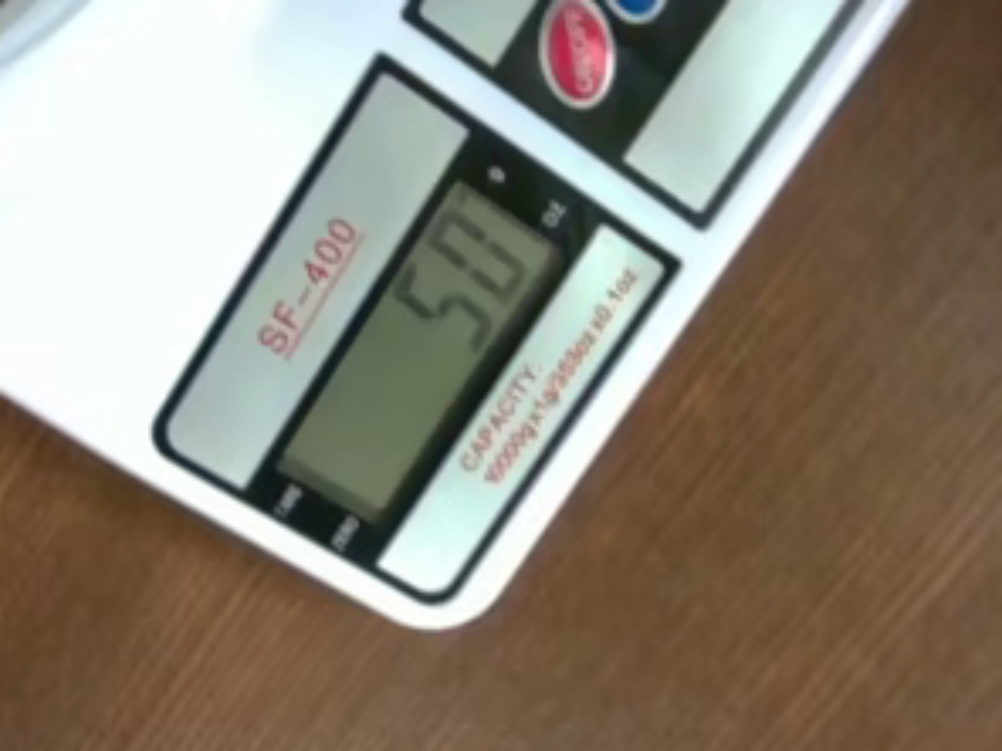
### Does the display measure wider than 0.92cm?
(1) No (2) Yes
2

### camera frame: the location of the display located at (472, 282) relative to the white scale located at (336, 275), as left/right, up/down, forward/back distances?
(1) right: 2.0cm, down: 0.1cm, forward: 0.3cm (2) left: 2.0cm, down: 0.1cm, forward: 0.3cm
1

